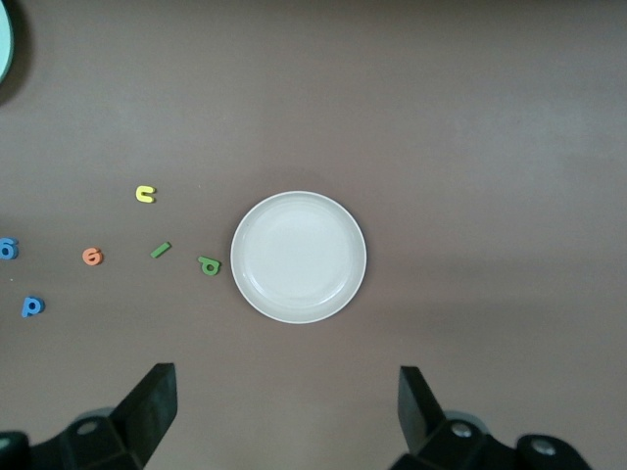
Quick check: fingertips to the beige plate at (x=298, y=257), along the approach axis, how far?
0.414 m
